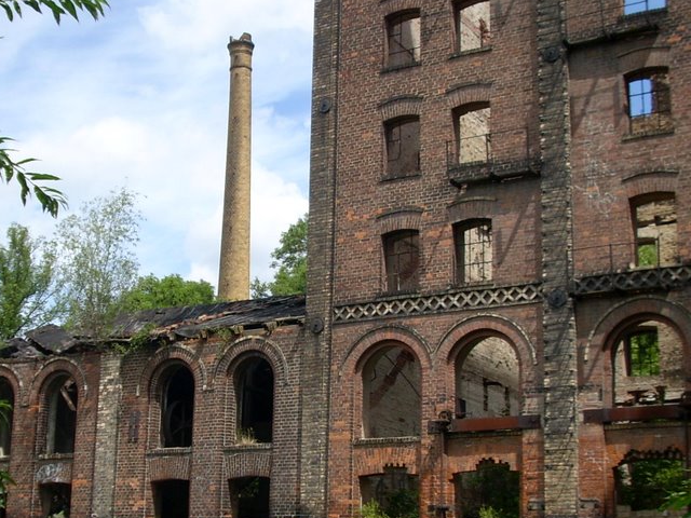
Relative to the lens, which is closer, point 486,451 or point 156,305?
point 486,451

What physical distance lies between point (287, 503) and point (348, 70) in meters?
10.6

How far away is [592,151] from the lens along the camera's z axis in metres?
23.9

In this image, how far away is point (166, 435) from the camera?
2879cm

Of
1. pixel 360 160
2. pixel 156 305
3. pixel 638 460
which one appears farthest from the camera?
pixel 156 305

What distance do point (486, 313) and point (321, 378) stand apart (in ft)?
13.6

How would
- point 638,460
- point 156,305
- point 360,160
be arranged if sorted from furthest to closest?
point 156,305 > point 360,160 > point 638,460

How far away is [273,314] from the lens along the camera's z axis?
2753 centimetres

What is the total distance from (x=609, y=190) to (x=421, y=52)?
589cm

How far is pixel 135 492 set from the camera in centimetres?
2745

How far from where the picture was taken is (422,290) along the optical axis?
24.9 metres

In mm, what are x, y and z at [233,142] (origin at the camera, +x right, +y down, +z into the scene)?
(-4300, -4457, 42832)

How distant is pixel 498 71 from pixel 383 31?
3.38m

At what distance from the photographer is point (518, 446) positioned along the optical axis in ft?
75.3

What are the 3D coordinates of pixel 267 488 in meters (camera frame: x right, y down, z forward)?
(-2.05, 6.01, 28.90)

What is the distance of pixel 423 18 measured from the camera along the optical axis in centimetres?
2675

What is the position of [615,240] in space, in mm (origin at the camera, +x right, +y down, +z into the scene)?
(5523, -376, 23223)

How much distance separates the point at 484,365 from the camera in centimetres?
3258

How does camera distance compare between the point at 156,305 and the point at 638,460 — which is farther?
the point at 156,305

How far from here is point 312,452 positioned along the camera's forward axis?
24.9 meters

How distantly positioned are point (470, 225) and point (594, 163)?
3.09 m

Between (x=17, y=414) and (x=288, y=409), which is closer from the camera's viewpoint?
(x=288, y=409)

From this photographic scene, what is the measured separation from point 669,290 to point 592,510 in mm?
4592
